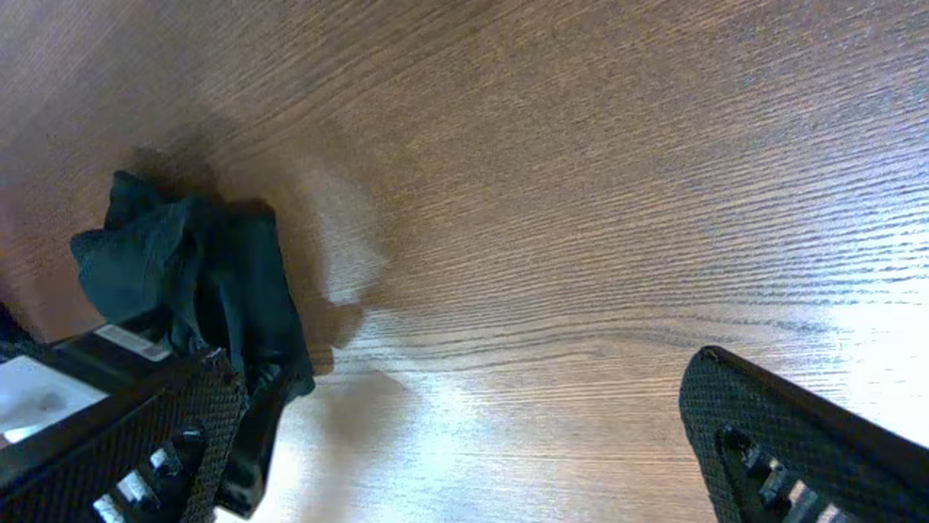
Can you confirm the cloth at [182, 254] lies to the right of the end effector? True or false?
false
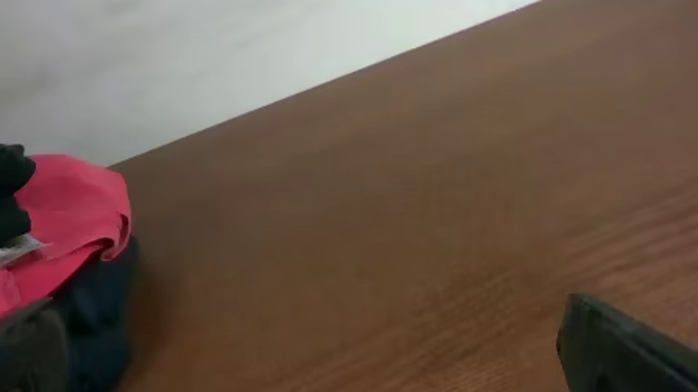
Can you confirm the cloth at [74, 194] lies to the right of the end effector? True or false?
false
